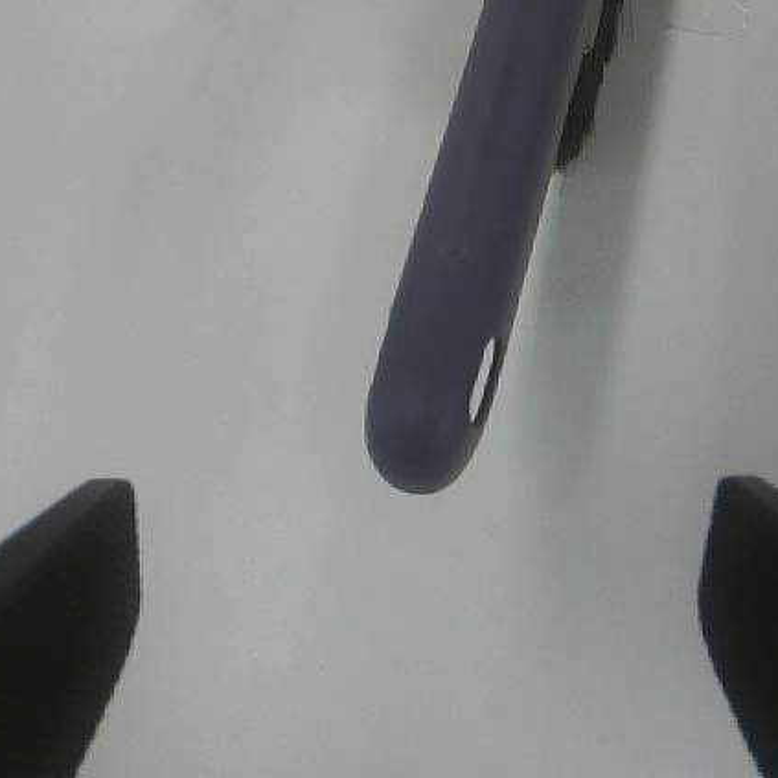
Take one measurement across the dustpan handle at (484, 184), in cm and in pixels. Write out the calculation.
Actual size ≈ 2.7 cm
Opposite edges: (435, 170), (541, 200)
Size in the image = √((541 − 435)² + (200 − 170)²) = 110 px
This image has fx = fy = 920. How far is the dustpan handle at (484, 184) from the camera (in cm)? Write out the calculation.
Depth = focal length × actual size / size in the image = 920 × 2.7 / 110 = 22.6 cm
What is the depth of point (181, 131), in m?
0.375
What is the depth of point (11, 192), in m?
0.377
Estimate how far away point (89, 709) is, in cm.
10.4
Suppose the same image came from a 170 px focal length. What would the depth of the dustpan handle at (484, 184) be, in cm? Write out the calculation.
Depth = focal length × actual size / size in the image = 170 × 2.7 / 110 = 4.2 cm
